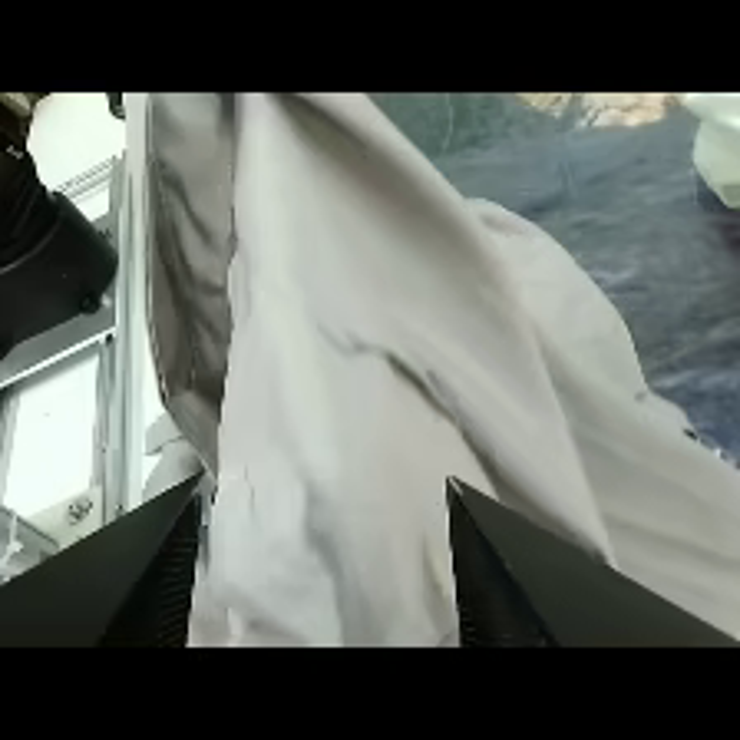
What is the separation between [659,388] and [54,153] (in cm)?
84.6

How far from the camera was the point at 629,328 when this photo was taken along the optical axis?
43.3 cm

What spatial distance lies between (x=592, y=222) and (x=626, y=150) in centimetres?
6.8

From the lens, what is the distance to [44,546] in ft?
1.732

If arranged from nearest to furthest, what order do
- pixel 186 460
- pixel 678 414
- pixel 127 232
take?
1. pixel 678 414
2. pixel 186 460
3. pixel 127 232

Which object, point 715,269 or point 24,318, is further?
point 24,318

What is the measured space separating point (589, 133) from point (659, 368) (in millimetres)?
220

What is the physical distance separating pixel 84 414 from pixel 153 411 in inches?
3.05

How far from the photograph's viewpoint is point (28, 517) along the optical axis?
22.46 inches

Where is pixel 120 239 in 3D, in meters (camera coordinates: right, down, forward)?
(-0.202, -0.173, 0.762)

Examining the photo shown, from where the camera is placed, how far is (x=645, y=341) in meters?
0.423

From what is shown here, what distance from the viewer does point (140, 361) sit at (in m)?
0.636

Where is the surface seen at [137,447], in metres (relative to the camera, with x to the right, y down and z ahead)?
(-0.140, 0.028, 0.577)

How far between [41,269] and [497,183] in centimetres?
39.0

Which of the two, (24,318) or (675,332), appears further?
(24,318)

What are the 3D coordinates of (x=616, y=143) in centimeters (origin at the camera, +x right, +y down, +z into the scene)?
(20.4, -18.5, 52.4)

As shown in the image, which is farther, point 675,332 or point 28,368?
point 28,368

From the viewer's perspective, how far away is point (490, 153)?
580 millimetres

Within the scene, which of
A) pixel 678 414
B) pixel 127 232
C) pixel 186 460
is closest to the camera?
pixel 678 414

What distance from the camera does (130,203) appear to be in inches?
31.68

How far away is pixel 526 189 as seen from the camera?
539mm

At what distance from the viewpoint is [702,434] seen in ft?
1.240

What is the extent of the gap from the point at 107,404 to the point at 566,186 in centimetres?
39.0
